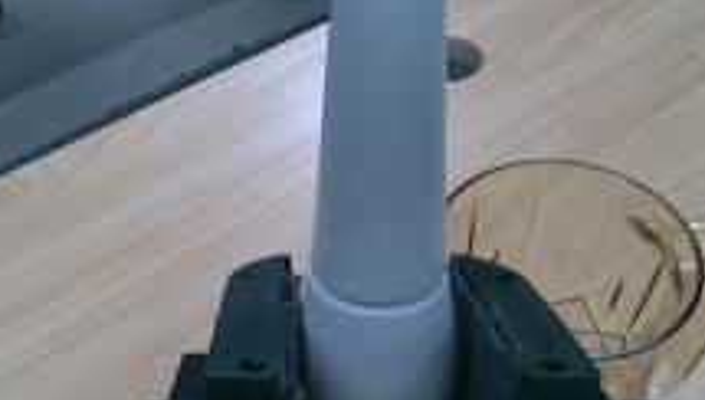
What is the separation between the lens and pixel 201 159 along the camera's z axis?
1.322ft

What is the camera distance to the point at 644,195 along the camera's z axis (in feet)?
0.746

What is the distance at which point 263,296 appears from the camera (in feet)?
0.305

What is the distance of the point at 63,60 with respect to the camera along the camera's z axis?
1589 mm

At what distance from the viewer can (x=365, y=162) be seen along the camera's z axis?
0.084m

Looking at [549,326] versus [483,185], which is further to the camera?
[483,185]

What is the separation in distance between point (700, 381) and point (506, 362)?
25.0 cm

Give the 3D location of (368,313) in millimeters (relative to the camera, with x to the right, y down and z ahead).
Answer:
(2, 14, 87)

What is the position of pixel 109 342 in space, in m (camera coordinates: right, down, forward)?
(-0.112, 0.065, 0.315)

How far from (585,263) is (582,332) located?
0.106 feet

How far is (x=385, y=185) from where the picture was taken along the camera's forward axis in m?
0.084

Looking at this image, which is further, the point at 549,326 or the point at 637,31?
the point at 637,31

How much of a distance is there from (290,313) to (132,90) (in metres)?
1.492

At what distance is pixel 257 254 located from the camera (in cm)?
35.0

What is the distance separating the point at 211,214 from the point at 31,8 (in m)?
1.640

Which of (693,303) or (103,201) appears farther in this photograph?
(103,201)

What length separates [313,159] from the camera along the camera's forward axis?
399 millimetres

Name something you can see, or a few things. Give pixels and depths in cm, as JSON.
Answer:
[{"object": "mug", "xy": [568, 260], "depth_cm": 26.3}, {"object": "handle", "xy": [378, 211], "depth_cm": 8.5}]
